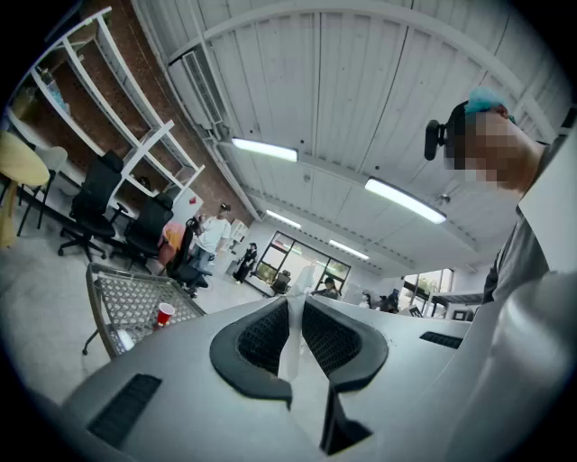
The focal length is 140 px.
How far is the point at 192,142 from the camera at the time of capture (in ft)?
6.919

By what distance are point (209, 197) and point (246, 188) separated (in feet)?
4.130

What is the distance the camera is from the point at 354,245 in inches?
158.25

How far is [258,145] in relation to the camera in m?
1.765

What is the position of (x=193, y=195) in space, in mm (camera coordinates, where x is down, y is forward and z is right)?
(-677, 2218, -1848)

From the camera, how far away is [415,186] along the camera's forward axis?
56.41 inches

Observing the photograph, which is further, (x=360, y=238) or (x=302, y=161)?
(x=360, y=238)

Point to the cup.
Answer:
[165,314]

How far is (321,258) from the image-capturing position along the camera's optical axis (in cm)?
513.9

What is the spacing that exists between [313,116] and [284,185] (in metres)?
1.795

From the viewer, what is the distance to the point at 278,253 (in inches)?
208.42

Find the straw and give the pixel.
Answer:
(292, 348)

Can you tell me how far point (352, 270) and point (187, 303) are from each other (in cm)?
525.3

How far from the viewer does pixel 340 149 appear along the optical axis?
162.8 cm

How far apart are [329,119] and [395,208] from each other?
5.713 ft

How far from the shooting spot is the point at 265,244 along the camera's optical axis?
5.358 metres

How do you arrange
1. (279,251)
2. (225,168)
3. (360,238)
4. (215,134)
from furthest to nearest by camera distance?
(279,251) > (360,238) > (225,168) > (215,134)

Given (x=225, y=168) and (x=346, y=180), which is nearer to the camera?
(x=346, y=180)

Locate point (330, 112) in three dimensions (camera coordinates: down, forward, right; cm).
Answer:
(-135.6, 123.9, 44.3)
